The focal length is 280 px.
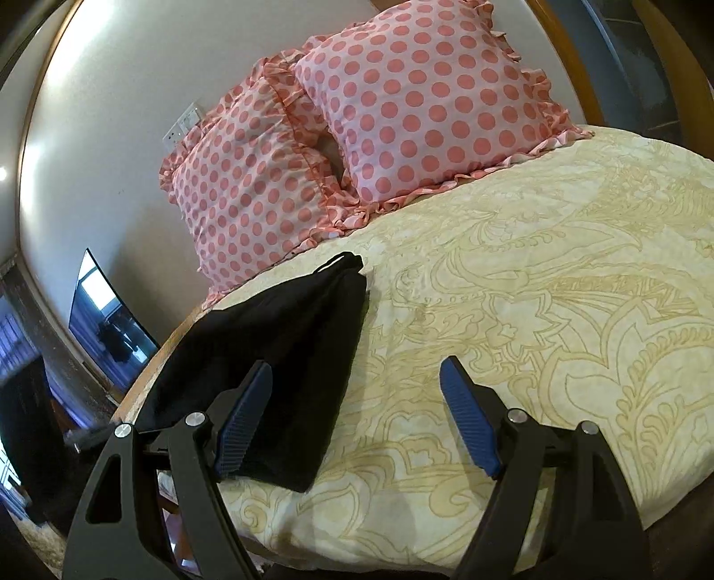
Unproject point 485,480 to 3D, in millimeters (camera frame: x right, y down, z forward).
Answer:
(51, 75, 80)

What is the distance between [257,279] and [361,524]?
1.768 feet

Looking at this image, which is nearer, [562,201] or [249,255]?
[562,201]

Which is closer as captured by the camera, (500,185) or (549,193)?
(549,193)

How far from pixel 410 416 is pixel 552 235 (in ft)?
0.55

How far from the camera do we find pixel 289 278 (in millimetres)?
438

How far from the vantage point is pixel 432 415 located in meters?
0.12

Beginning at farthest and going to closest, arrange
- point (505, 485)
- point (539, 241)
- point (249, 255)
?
point (249, 255) > point (539, 241) > point (505, 485)

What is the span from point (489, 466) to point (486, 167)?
1.387 feet

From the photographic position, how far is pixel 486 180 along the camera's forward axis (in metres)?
0.33

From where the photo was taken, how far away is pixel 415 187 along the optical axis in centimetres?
42.2

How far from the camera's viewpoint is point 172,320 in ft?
3.28

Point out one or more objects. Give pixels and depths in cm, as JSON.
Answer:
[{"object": "cream bedspread", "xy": [536, 312], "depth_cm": 13.2}]

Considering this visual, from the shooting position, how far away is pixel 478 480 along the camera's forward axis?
8.2 cm

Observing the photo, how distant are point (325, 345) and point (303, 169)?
1.418ft

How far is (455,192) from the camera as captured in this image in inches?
14.03

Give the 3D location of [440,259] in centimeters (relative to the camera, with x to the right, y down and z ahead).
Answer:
(7.4, -2.7, 23.4)

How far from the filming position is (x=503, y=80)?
0.29 metres
